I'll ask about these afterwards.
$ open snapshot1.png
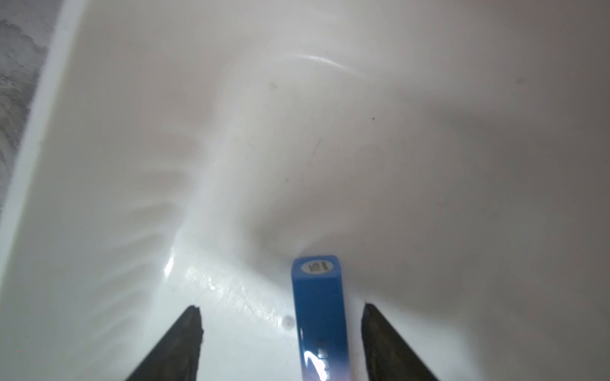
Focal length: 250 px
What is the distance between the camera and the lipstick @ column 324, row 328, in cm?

The distance between the camera and the lipstick @ column 324, row 328 comes out to 9.6 centimetres.

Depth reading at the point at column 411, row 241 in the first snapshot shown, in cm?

In camera coordinates, the point at column 411, row 241 in the first snapshot shown has a depth of 11.2 centimetres.

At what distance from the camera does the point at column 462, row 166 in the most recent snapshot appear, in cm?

The z-distance from the camera to the point at column 462, row 166 in the most recent snapshot is 10.6 centimetres.

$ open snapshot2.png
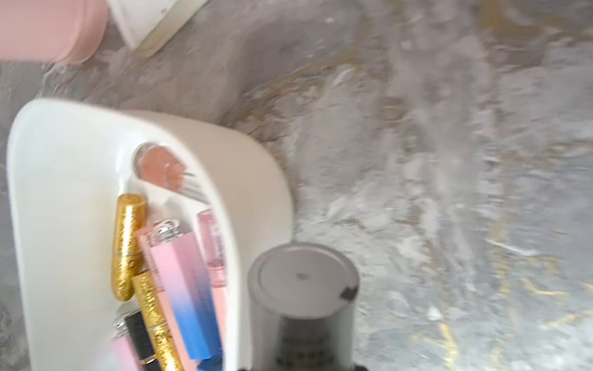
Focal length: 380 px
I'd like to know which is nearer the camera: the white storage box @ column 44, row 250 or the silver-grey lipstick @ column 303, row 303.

Depth-wise, of the white storage box @ column 44, row 250 and the silver-grey lipstick @ column 303, row 303, the nearer is the silver-grey lipstick.

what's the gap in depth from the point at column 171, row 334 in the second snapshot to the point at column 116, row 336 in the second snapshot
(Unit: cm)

The point at column 116, row 336 in the second snapshot is more remote from the camera than the point at column 171, row 334 in the second snapshot by 4.0 centimetres.

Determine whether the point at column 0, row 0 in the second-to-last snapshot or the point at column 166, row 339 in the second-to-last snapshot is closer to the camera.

Out of the point at column 0, row 0 in the second-to-last snapshot and the point at column 166, row 339 in the second-to-last snapshot, closest to the camera is the point at column 166, row 339 in the second-to-last snapshot.

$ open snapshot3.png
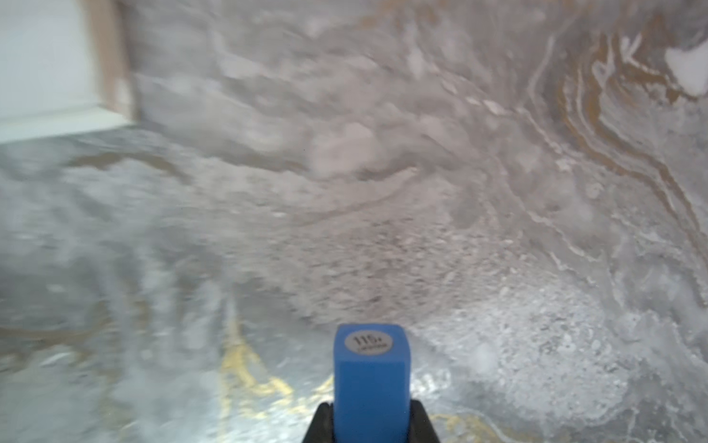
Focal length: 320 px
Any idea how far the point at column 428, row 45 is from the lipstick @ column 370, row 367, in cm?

The straight-line distance between the point at column 428, row 45 and the lipstick @ column 370, row 367 is 9.9 centimetres.

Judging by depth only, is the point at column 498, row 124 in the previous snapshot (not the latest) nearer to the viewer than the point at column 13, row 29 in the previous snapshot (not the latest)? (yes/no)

Yes.

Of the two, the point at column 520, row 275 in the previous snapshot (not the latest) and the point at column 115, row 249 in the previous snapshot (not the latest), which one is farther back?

Seen from the camera, of the point at column 520, row 275 in the previous snapshot (not the latest) and the point at column 115, row 249 in the previous snapshot (not the latest) the further one is the point at column 115, row 249 in the previous snapshot (not the latest).

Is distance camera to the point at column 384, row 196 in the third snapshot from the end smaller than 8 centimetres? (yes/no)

No.

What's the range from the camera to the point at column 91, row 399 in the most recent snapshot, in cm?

The point at column 91, row 399 in the most recent snapshot has a depth from the camera of 12.2 centimetres.

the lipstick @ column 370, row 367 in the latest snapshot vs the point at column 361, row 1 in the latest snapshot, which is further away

Given the lipstick @ column 370, row 367 in the latest snapshot and the point at column 361, row 1 in the latest snapshot, the farther one from the lens is the point at column 361, row 1 in the latest snapshot.

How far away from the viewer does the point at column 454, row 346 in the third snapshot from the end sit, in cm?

Measured from the camera, the point at column 454, row 346 in the third snapshot from the end is 11.6 centimetres away.

